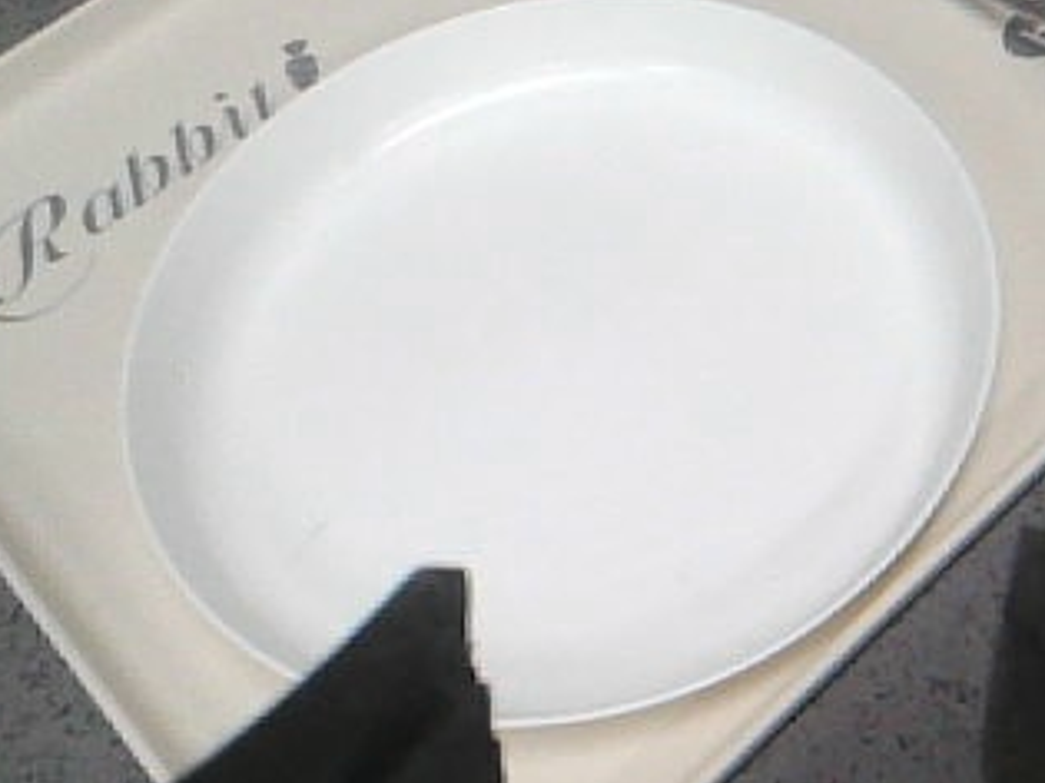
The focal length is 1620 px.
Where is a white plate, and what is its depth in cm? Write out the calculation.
Pixel: (588, 303)
Endpoints: (141, 499), (984, 218)
Apparent span = √((984 − 141)² + (499 − 218)²) = 889 px
Physical span ≈ 18.3 cm
Distance from the camera = focal length × physical span / apparent span = 1620 × 18.3 / 889 = 33.3 cm
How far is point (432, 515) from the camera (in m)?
0.337
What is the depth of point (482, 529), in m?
0.334
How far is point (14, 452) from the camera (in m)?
0.359
